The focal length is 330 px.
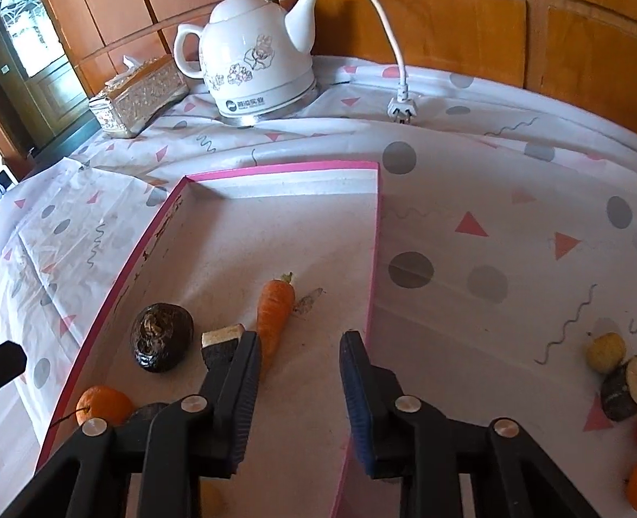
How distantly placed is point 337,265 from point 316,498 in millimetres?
149

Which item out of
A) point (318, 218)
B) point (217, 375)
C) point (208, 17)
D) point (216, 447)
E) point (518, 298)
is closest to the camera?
point (216, 447)

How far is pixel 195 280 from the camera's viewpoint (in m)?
0.246

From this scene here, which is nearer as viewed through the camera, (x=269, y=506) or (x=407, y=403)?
(x=407, y=403)

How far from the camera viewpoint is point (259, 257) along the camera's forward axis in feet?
0.818

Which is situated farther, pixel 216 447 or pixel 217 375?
pixel 217 375

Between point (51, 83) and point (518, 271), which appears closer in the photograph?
point (518, 271)

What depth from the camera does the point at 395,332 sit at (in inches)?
7.65

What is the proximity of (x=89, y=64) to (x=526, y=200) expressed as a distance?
4.621ft

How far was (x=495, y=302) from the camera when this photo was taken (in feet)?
0.641

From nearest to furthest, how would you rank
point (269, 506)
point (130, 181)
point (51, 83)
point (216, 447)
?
point (216, 447), point (269, 506), point (130, 181), point (51, 83)

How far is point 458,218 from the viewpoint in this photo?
0.799 ft

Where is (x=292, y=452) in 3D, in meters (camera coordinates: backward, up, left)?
(-0.156, -0.103, 0.013)

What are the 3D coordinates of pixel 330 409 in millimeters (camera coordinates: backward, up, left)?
(-169, -81, -7)

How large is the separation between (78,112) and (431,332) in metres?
4.375

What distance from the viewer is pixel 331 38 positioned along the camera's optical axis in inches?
16.57

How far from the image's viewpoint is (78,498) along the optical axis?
0.124 ft

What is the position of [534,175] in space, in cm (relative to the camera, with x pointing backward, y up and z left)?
(-24.4, 7.2, -19.2)

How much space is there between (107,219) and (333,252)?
0.948 feet

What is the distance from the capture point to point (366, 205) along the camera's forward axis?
262 mm

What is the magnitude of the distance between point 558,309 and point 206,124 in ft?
1.583

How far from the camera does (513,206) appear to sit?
24.2cm

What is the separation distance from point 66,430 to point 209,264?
0.568 ft
